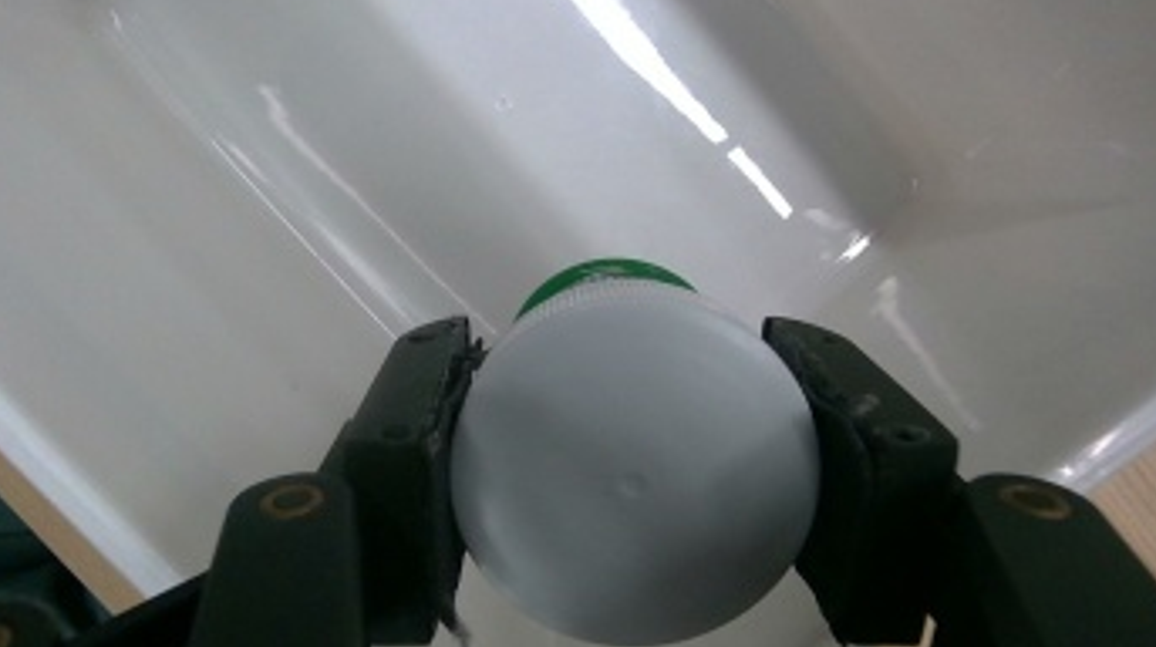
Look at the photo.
Question: Roughly how far is the white round bottle at pixel (631, 439) from the white plastic bin at pixel (264, 119) in the actual scene?
Answer: Approximately 18.9 cm

Question: Set the gripper width for the white round bottle: how wide is it?
Answer: Approximately 4.1 cm

Question: distance from camera to the white round bottle?
Answer: Approximately 8.0 cm

